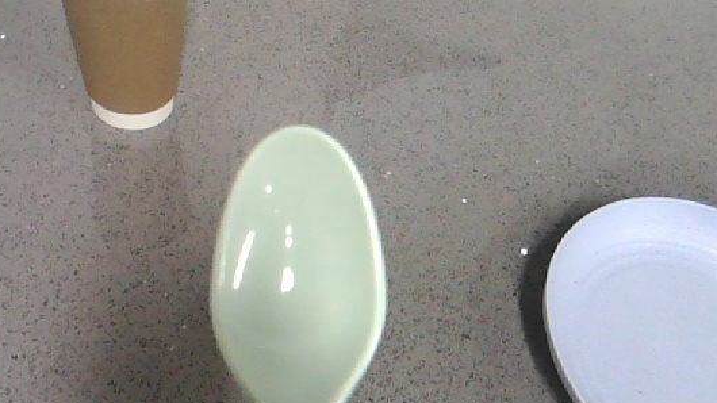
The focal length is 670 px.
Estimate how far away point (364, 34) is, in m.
0.570
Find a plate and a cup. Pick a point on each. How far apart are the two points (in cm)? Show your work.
Plate: pixel (643, 280), depth ≈ 45.4 cm
Cup: pixel (129, 41), depth ≈ 40.1 cm
Difference in the image plane ≈ 36.4 cm
Depth difference = 45.4 - 40.1 = 5.3 cm
Straight-line distance = sqrt(difference in the image plane^2 + depth difference^2) = sqrt(36.4^2 + 5.3^2) = 36.8 cm
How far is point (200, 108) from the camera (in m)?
0.497
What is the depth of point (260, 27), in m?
0.556
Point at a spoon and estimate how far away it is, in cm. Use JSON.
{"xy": [298, 294], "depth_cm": 12.4}
